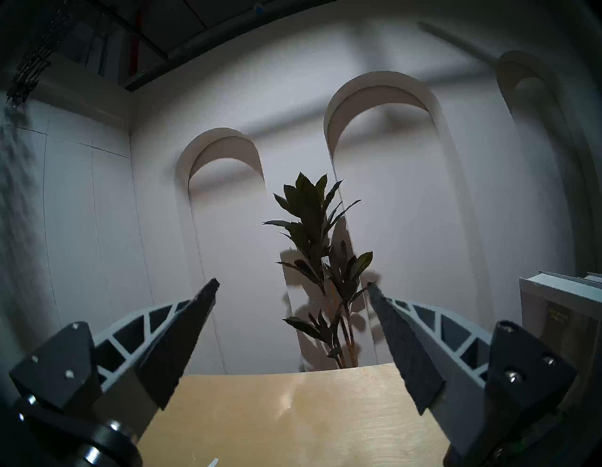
Looking at this photo, what's the depth of the point at 258,191? -> 184 cm or so.
Looking at this photo, what's the depth of the point at 381,54? -> 144 cm or so.
Looking at this photo, what's the depth of the point at 113,115? -> 175 cm or so.
Looking at this photo, what's the depth of the point at 429,79? -> 135 cm or so.
Looking at this photo, what's the depth of the point at 284,276? -> 159 cm or so.
Looking at this photo, what's the depth of the point at 241,388? -> 63 cm or so.
Need depth of the point at 219,200 from the camera. -> Looks like 193 cm.
